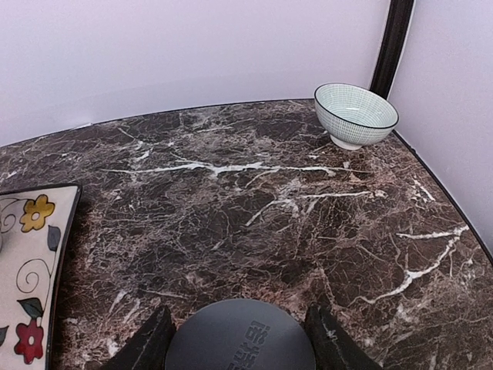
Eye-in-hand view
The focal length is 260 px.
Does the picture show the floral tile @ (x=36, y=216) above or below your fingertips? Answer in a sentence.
The floral tile @ (x=36, y=216) appears above the fingertips in the picture.
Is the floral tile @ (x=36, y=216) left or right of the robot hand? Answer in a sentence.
To bring the tool in line with the floral tile @ (x=36, y=216), nudge it left.
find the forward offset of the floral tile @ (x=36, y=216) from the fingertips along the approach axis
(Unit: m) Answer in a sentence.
The fingertips would draw level with the floral tile @ (x=36, y=216) after a forward move of 0.129 m.
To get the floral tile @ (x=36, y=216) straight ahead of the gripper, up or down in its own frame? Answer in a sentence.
In the tool frame, the vertical direction toward the floral tile @ (x=36, y=216) is down.
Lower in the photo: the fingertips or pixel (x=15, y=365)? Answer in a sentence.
In the photo, pixel (x=15, y=365) appears lower than the fingertips.
